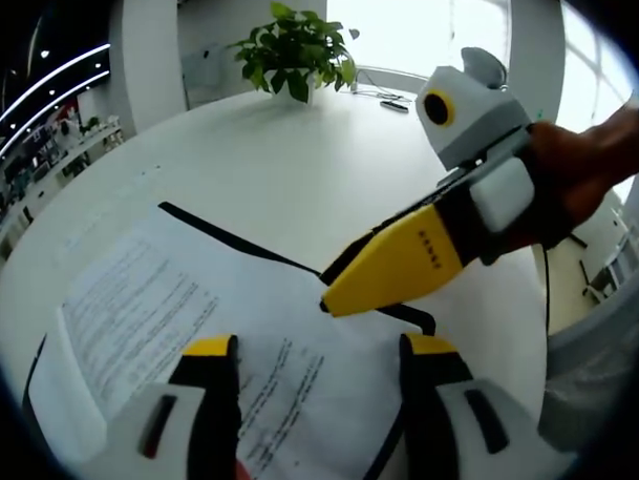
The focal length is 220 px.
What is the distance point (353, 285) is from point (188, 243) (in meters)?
0.165

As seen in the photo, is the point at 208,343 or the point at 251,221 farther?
the point at 251,221

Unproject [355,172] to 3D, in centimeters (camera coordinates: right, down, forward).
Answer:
(4.6, -8.7, 27.6)

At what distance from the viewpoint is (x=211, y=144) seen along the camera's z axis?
1.214ft

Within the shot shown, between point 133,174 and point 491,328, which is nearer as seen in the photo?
point 491,328

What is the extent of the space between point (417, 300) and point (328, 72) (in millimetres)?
683

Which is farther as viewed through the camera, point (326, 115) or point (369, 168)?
point (326, 115)

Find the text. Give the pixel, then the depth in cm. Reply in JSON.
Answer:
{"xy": [137, 309], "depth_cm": 12.2}

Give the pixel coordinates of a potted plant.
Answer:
(296, 53)

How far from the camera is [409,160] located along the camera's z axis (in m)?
0.317

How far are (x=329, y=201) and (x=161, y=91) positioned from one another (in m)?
2.787

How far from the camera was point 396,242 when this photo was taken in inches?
2.98

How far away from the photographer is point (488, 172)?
68mm

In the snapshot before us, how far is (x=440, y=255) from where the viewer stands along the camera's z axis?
0.227ft

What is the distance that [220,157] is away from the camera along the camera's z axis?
0.320 m

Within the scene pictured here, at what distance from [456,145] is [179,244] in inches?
9.43

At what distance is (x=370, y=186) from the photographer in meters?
0.253

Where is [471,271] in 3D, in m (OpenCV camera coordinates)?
(0.136, 0.029, 0.163)

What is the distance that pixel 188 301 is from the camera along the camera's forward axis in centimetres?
13.4
